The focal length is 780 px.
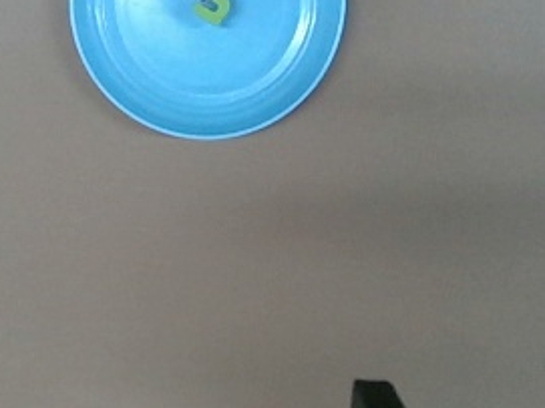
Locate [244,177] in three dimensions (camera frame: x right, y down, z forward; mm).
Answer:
(-23, -21, 614)

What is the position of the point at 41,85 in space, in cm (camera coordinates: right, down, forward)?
(-17.8, -9.1, 58.0)

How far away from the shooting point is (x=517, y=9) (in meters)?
0.604

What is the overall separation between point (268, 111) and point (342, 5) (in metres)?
0.095

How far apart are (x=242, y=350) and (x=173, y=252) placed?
10.0 centimetres

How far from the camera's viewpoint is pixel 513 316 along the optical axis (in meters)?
0.665

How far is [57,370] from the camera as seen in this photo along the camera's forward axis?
639 millimetres

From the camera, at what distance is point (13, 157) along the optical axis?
592 millimetres

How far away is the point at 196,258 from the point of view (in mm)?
627

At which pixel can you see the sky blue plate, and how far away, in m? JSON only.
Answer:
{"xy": [123, 41], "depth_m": 0.570}

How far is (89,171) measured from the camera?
0.601 meters

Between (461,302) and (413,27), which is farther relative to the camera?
(461,302)

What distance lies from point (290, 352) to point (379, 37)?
10.31 inches

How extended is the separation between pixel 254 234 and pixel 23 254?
0.609 ft

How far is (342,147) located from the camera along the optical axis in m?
0.616

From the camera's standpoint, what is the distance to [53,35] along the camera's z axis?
572 millimetres

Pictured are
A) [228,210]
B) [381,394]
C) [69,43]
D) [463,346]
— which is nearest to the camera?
[381,394]

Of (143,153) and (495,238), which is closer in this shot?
(143,153)
